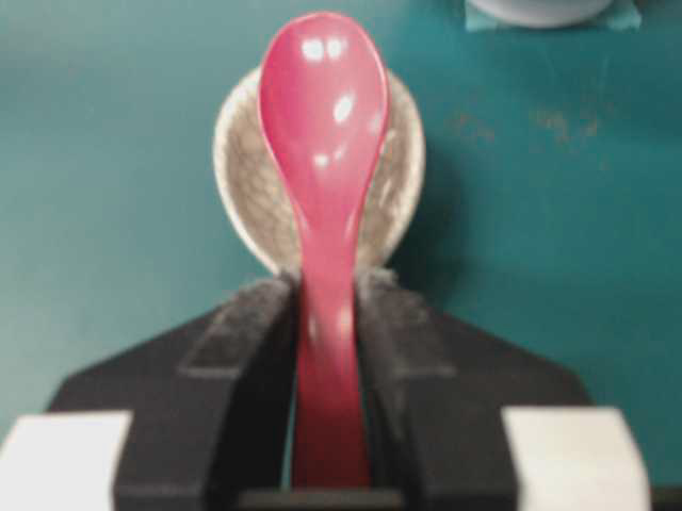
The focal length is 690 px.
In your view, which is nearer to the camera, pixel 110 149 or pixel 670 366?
pixel 670 366

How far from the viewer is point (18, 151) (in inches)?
9.92

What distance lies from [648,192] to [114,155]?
183 millimetres

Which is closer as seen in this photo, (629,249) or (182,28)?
(629,249)

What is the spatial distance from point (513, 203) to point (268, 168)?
0.080 m

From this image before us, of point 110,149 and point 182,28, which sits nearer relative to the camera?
point 110,149

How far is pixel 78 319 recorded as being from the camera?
213 mm

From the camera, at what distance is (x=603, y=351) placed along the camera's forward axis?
0.644 ft

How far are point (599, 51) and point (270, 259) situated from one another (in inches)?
6.14

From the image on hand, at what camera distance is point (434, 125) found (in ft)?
0.805

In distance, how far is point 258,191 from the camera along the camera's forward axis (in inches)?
8.54

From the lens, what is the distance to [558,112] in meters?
0.245

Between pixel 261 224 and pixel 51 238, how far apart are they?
0.247ft

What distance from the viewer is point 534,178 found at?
230 millimetres

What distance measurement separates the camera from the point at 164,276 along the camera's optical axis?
0.220m

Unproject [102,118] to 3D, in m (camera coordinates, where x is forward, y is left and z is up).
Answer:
(0.258, 0.087, 0.055)

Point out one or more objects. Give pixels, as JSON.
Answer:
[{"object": "spoon", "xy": [322, 128]}]

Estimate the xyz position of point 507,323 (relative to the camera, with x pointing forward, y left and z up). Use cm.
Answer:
(20.3, -5.0, -1.7)
